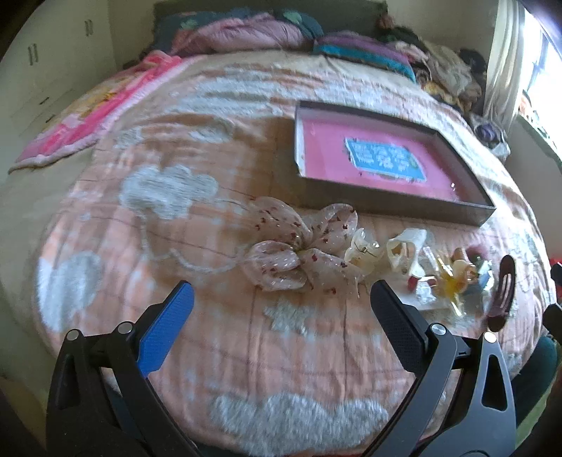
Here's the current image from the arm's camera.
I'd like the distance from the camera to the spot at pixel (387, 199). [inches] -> I'd estimate 8.0 inches.
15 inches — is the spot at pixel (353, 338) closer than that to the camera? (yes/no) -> yes
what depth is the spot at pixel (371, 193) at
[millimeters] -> The depth is 199 millimeters.
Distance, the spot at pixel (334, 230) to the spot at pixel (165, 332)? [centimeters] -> 14.6 centimeters
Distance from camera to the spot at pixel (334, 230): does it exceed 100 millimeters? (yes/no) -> yes
